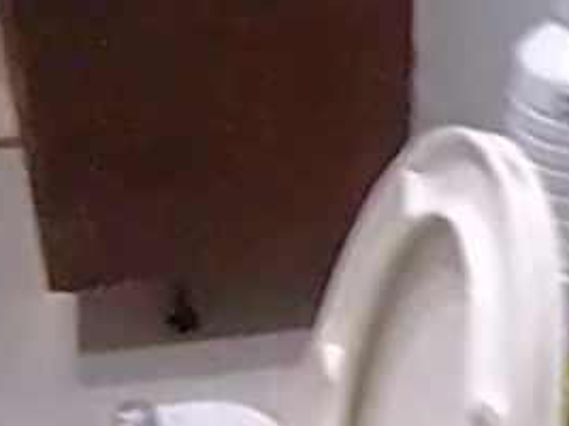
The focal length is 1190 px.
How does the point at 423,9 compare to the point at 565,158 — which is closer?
the point at 565,158

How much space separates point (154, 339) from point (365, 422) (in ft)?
3.096

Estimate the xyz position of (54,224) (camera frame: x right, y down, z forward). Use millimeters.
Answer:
(-342, 17, 1751)

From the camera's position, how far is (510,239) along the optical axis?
0.708 m

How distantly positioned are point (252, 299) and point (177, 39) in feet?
1.608

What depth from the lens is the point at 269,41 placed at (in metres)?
1.553

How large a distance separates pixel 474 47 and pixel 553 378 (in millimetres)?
781

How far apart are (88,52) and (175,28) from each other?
11.6 centimetres

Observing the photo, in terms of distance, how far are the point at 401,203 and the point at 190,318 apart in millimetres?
1033

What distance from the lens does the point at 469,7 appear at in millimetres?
1377

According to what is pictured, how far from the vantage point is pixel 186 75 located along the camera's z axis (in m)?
1.576

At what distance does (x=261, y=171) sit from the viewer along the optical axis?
67.33 inches

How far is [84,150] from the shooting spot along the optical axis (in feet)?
5.407

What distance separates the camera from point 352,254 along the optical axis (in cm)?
96.0

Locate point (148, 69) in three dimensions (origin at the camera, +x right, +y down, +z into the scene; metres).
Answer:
(-0.178, -0.189, 1.540)

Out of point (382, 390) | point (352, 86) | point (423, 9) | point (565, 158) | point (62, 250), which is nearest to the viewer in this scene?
point (565, 158)

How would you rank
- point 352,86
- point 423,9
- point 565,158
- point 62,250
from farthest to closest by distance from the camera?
1. point 62,250
2. point 352,86
3. point 423,9
4. point 565,158

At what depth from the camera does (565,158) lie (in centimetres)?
81.2

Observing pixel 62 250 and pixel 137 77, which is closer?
pixel 137 77

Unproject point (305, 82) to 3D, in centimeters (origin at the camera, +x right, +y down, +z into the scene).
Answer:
(2.9, -17.7, 159.7)

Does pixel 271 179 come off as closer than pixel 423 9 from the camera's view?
No

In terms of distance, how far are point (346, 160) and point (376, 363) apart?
29.86 inches

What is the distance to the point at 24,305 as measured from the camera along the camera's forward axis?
6.170ft
